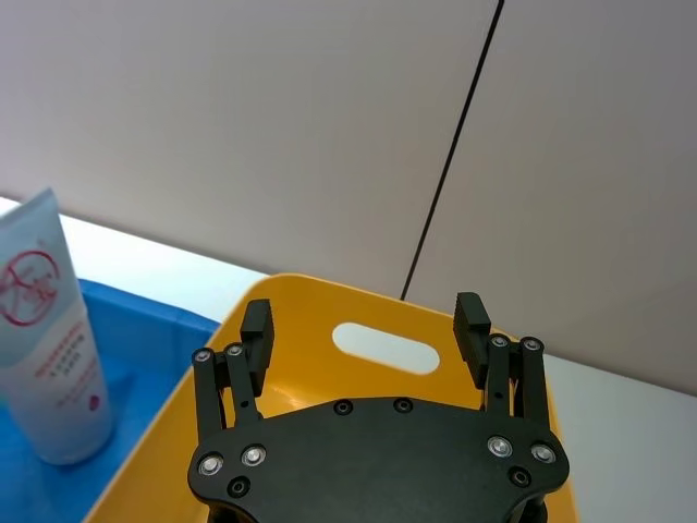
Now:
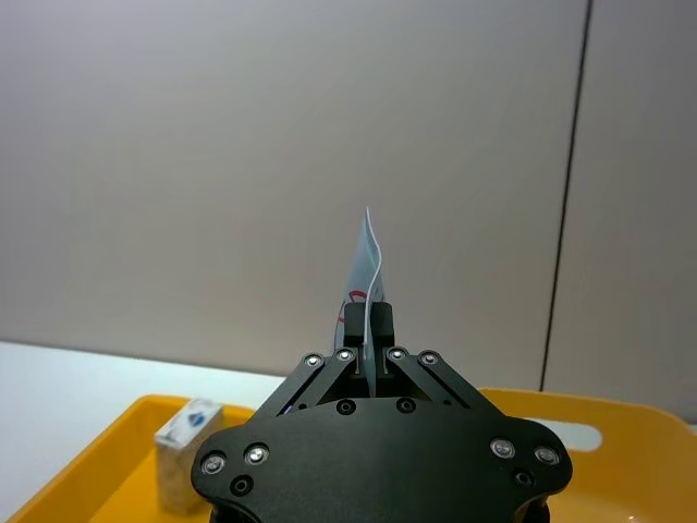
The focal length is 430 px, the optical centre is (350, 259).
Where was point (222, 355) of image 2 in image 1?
[31, 171]
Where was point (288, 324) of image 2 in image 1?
[113, 141]
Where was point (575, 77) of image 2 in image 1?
out of view
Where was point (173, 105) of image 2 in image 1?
out of view
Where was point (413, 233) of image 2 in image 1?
[284, 32]
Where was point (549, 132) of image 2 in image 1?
out of view
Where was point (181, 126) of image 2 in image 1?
out of view
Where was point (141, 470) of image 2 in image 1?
out of view
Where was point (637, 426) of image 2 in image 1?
hidden
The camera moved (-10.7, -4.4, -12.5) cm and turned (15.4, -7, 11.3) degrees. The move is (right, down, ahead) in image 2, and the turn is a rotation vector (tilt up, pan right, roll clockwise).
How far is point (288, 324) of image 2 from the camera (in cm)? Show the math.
Match in image 1: (113, 141)
Lens distortion: small
Without the rotation = (113, 141) rotated by (-15.4, 7, -11.3) degrees = (176, 302)
Parallax in x = 176 - 288 = -112 px
Pixels from centre = 176 - 350 = -174 px
Depth = (focal length · move right - pixels from centre · move ahead) / parallax = (430 · (-10.7) - (-174) · (-12.5)) / (-112) = (-4601 - 2175) / (-112) = -6776 / (-112) = 60.5 cm
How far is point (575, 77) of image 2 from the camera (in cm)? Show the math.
Match in image 1: out of view, so can't triangulate
Depth ≈ 40.4 cm
